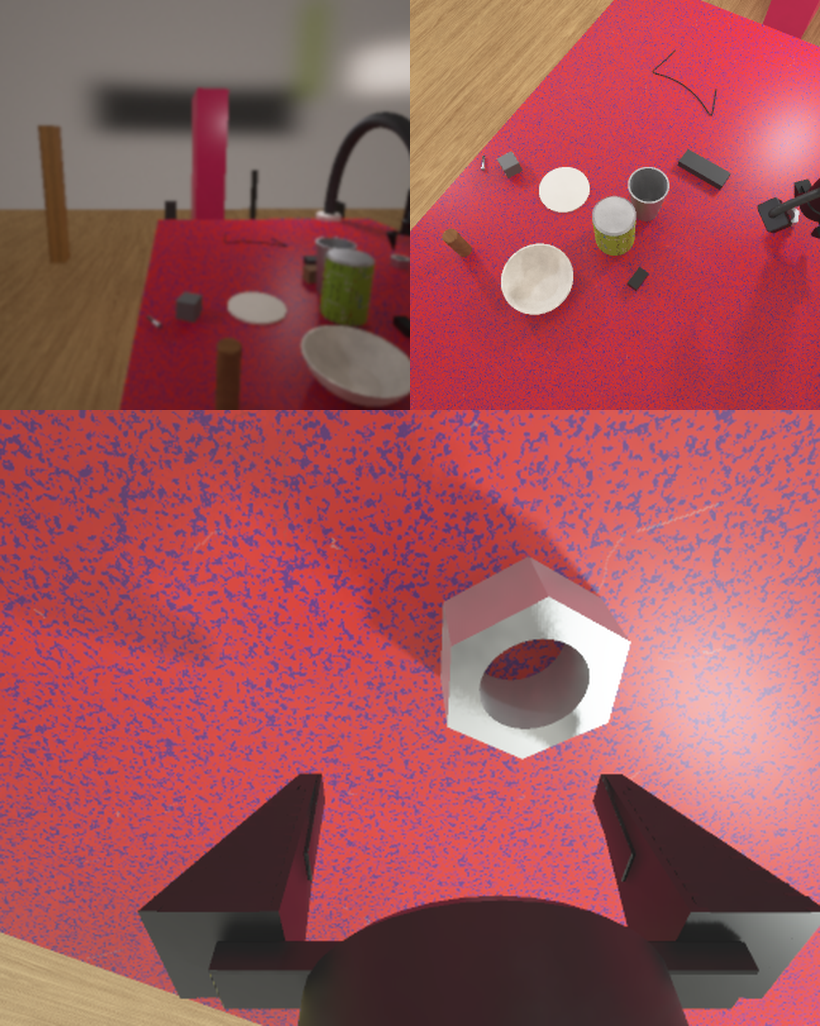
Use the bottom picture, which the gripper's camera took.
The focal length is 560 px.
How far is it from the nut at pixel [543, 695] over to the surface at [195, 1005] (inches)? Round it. Approximately 91 in
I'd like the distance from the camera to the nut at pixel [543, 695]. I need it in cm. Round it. Approximately 14 cm
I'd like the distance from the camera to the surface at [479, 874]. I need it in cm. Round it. Approximately 20 cm
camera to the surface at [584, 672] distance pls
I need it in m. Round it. Approximately 0.13 m
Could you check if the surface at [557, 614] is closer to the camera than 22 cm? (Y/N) Y
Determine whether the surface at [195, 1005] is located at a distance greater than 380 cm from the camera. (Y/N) N
